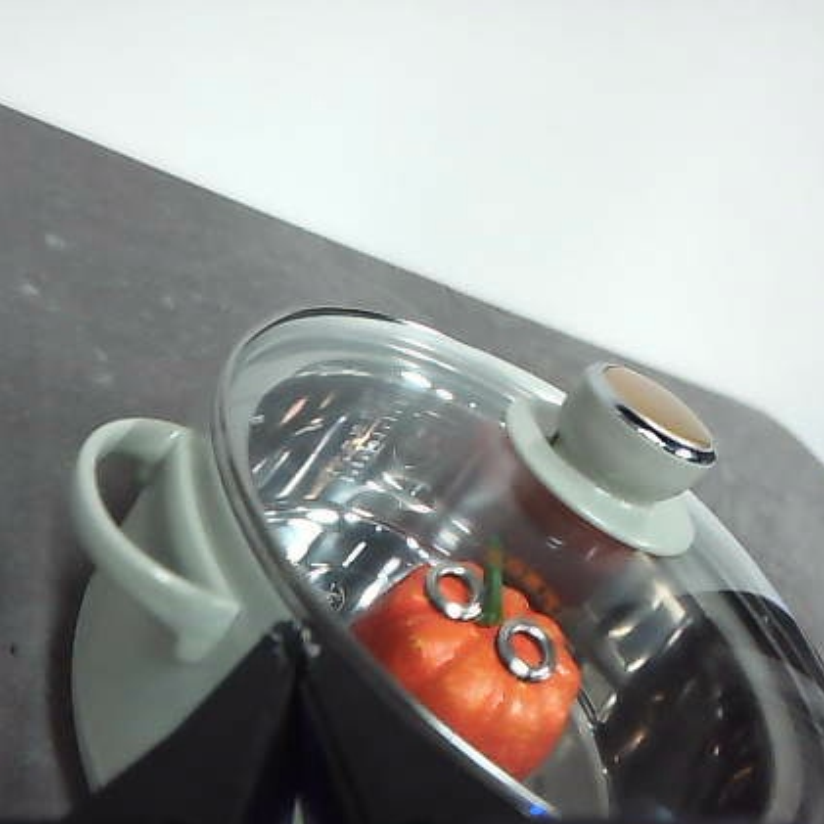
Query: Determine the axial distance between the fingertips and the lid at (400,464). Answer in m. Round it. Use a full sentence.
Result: Projected onto the approach axis, the distance from the fingertips to the lid at (400,464) comes to 0.24 m.
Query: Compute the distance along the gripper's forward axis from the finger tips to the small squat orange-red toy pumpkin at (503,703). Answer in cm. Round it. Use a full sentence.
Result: Only counting the approach direction, the small squat orange-red toy pumpkin at (503,703) is forward of the fingertip plane by 13 cm.
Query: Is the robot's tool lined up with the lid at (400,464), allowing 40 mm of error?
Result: no
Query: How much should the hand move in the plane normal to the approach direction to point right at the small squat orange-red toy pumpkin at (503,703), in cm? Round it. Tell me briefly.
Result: You'd move 7 cm right and 10 cm down.
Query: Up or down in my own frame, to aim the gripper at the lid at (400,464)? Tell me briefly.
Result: Shift down.
